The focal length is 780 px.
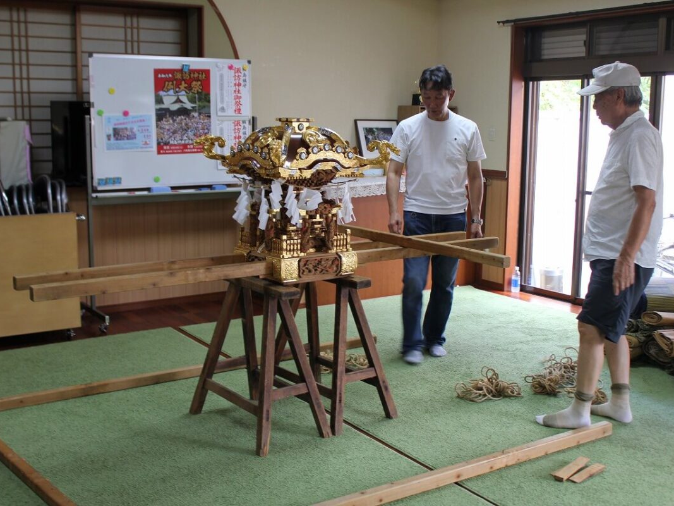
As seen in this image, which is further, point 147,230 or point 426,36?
point 426,36

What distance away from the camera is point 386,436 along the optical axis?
327 cm

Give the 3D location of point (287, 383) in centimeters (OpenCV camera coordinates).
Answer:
(-23, 60, 360)

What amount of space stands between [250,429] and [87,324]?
226 cm

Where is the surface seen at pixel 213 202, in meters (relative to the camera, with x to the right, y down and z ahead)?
(-0.95, -0.39, 5.98)

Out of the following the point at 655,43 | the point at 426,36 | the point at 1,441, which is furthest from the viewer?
the point at 426,36

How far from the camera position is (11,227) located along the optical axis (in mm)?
4555

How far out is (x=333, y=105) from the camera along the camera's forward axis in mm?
6395

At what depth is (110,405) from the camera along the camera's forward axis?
362 cm

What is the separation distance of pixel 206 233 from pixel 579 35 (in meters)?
3.18

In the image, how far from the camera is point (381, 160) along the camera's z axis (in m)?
3.41

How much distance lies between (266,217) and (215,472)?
100cm

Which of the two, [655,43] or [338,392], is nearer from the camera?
[338,392]

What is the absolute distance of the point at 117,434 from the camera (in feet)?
10.8

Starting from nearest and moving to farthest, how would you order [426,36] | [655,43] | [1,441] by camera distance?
[1,441]
[655,43]
[426,36]

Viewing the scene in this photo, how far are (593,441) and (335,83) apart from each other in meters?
3.99

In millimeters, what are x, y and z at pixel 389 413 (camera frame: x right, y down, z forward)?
(233, 714, 3463)

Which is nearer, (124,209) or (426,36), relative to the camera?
(124,209)

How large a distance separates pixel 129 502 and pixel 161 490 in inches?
5.0

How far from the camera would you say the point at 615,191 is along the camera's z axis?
313 cm

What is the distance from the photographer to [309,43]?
622cm

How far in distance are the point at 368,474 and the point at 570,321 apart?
2.76 metres

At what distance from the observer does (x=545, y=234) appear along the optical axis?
6.35 metres
